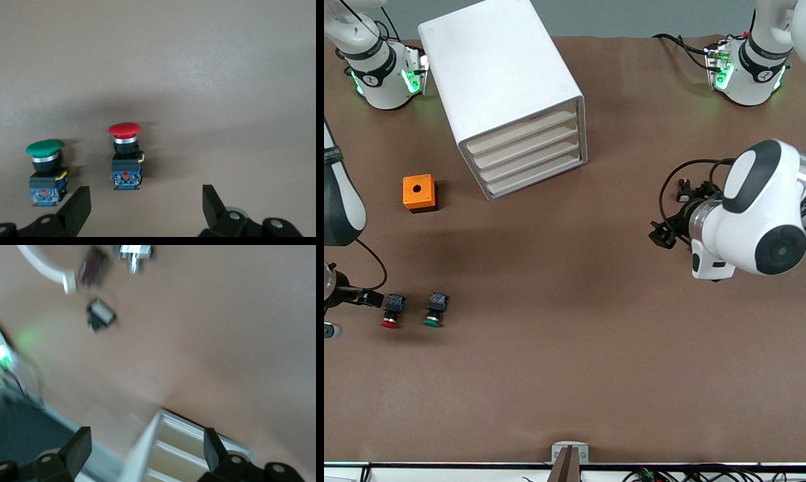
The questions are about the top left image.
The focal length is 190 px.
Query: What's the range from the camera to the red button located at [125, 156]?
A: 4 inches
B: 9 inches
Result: B
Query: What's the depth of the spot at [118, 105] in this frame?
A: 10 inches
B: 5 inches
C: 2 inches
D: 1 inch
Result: A
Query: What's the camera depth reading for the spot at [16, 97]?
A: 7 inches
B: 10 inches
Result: B
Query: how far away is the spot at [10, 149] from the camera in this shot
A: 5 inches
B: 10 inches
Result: B
